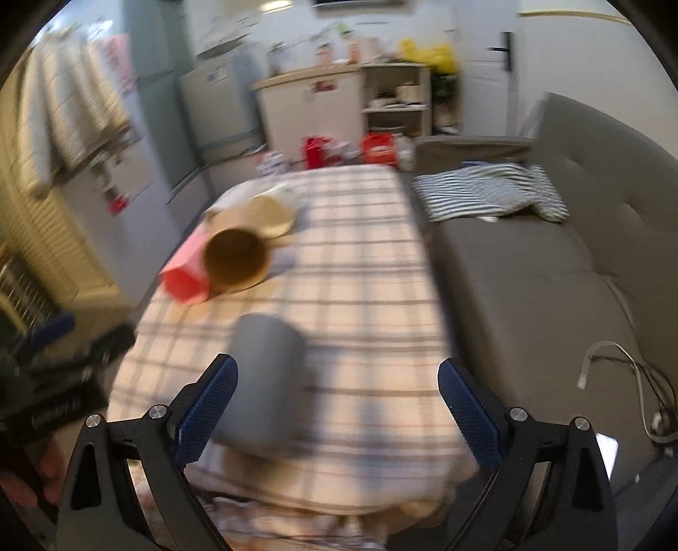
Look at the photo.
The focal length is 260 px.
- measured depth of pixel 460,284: 0.604 m
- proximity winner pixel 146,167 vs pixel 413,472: pixel 413,472
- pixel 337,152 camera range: 1.577 m
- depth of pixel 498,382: 0.401 m
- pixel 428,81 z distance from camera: 1.407 m
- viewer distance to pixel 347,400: 0.207 m
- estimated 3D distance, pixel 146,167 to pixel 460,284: 1.718 m
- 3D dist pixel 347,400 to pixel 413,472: 0.085 m
